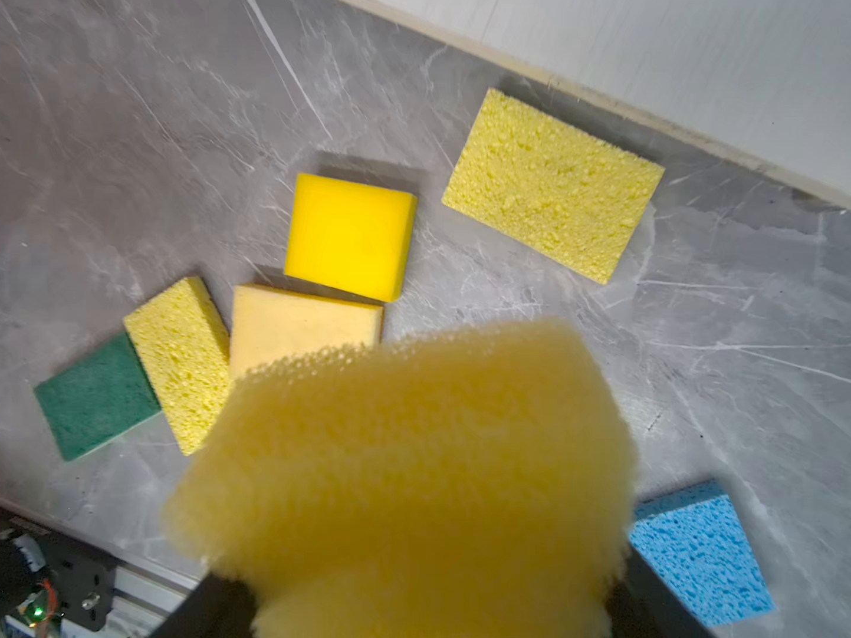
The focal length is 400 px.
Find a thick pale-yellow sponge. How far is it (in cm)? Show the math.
Pixel: (285, 324)
Edge pixels: (232, 330), (378, 340)
Span in pixels = √((378 − 232)² + (340 − 330)²) = 146 px
Physical span ≈ 11.8 cm
Depth = focal length × physical span / span in pixels = 400 × 11.8 / 146 = 32.3 cm
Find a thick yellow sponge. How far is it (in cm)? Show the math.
Pixel: (552, 186)
Edge pixels: (465, 147), (635, 227)
Span in pixels = √((635 − 465)² + (227 − 147)²) = 188 px
Physical span ≈ 12.2 cm
Depth = focal length × physical span / span in pixels = 400 × 12.2 / 188 = 26.0 cm
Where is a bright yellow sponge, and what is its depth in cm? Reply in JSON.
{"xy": [179, 336], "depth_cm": 32.4}
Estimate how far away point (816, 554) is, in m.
0.262
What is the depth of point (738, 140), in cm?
19.8
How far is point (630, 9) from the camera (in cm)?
20.3
